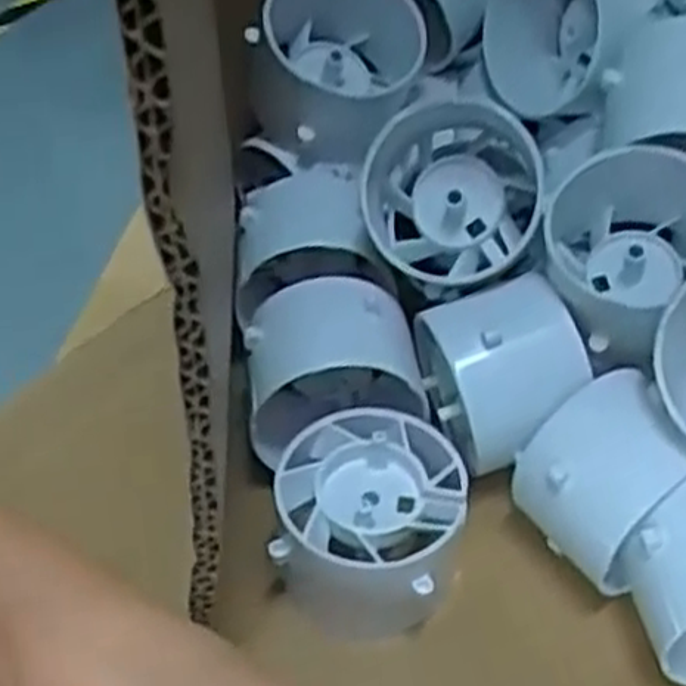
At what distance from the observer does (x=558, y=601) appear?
287 mm

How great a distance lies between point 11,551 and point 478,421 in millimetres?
126

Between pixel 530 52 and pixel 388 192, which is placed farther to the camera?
pixel 530 52

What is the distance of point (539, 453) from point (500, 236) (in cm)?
7.2

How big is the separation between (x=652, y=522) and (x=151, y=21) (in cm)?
17.7

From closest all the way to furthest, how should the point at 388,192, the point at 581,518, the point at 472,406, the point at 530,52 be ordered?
the point at 581,518, the point at 472,406, the point at 388,192, the point at 530,52

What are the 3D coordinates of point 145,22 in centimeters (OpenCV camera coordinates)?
(-2.3, -3.7, 12.7)

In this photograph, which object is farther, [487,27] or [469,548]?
[487,27]

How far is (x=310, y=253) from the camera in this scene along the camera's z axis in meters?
0.31

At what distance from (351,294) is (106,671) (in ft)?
0.42

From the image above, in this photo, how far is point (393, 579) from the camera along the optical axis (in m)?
0.26

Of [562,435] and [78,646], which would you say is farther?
[562,435]

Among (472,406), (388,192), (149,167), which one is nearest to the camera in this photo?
(149,167)

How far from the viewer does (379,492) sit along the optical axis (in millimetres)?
275

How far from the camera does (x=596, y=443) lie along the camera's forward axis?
265 millimetres

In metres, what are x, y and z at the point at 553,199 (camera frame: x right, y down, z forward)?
(0.056, -0.038, 0.290)

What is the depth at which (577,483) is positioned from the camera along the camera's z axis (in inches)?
10.32

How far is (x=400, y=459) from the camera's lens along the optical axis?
278 mm

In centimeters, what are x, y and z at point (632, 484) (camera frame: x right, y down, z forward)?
(7.0, 3.4, 25.7)

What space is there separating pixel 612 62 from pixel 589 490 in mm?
121

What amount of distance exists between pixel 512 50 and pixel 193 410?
216 millimetres

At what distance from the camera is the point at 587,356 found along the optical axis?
11.30 inches

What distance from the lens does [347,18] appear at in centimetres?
34.8
